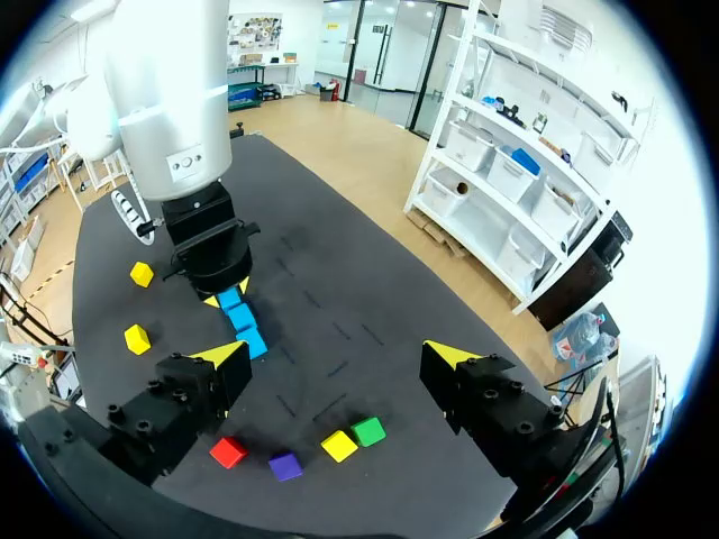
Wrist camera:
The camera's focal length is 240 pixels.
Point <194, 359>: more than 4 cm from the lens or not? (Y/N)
Y
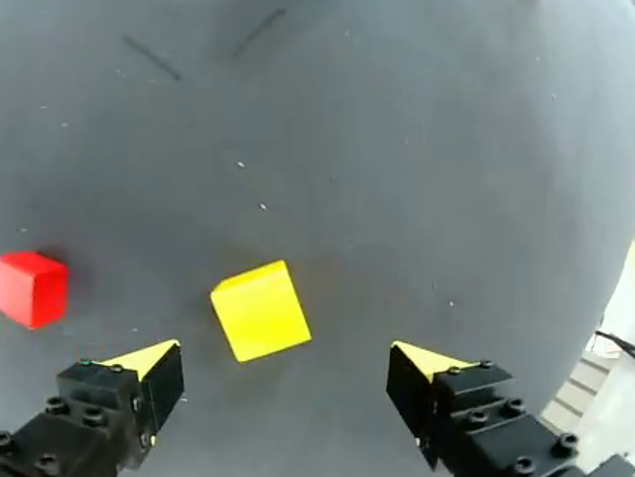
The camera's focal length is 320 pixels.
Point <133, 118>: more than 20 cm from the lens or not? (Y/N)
N
